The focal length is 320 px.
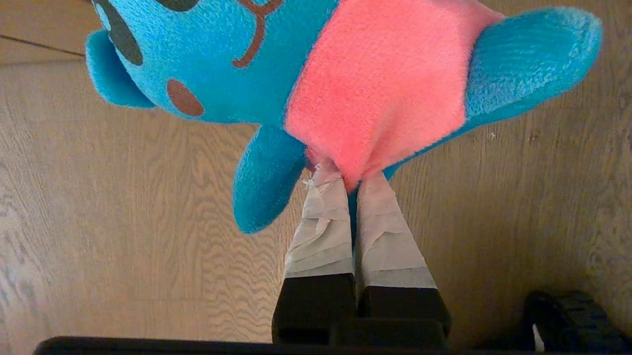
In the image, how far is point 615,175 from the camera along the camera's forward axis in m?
0.490

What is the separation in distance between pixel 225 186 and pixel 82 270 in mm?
310

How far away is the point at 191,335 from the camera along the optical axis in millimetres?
583

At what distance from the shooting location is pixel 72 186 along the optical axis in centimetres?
52.4

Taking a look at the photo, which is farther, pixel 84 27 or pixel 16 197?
pixel 16 197

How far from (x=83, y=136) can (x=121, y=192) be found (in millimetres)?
103

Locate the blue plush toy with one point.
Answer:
(305,63)

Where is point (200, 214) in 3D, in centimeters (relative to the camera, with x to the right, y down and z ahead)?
(-18.8, 5.4, 52.3)

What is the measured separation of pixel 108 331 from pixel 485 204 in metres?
0.700

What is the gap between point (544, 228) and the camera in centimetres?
51.2

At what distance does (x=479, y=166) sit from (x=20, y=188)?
2.449 ft

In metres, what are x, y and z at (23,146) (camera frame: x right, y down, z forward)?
(-0.470, -0.056, 0.513)

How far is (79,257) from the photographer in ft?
1.819

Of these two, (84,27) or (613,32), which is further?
(613,32)

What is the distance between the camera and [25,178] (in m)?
0.526

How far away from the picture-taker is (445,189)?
50.5 centimetres

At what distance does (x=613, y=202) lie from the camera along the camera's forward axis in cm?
49.9
